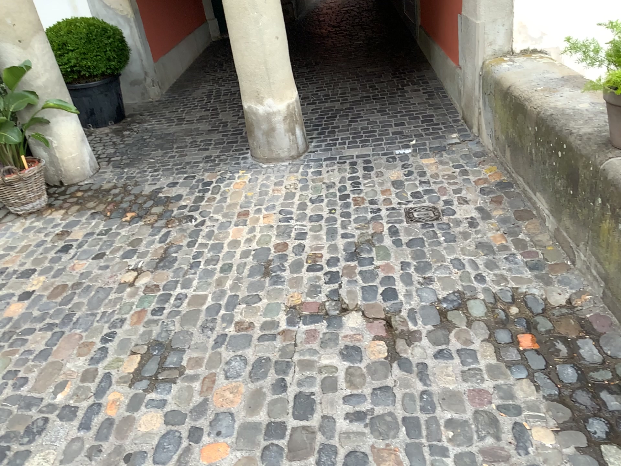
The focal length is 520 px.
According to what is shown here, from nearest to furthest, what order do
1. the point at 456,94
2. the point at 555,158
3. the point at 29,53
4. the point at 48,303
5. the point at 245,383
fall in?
the point at 245,383
the point at 555,158
the point at 48,303
the point at 29,53
the point at 456,94

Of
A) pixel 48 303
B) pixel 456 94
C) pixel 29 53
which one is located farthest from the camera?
pixel 456 94

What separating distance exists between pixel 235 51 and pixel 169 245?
1.44m

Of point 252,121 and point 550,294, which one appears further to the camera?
point 252,121

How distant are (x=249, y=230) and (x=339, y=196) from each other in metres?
0.62

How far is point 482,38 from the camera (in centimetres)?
340

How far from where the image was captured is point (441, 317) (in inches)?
87.7

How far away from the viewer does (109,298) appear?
2.67m

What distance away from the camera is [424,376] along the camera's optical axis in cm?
196

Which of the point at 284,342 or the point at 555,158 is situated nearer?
the point at 284,342

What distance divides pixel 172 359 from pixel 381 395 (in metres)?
0.90

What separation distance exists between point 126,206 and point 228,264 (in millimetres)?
1193

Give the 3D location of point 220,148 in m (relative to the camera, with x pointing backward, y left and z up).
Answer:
(-4.27, 0.69, 0.70)

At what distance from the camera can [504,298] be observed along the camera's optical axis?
7.50 ft

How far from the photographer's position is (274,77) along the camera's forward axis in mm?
3590

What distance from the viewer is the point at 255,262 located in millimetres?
2805

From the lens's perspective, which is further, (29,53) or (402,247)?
(29,53)

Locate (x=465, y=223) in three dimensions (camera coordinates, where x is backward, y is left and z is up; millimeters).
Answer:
(-2828, -877, 55)

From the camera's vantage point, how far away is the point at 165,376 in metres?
2.13

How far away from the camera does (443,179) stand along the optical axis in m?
3.28

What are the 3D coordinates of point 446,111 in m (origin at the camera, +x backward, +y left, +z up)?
(-4.24, -1.16, 0.99)

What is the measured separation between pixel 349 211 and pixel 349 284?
711mm

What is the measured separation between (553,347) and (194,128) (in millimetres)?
3691
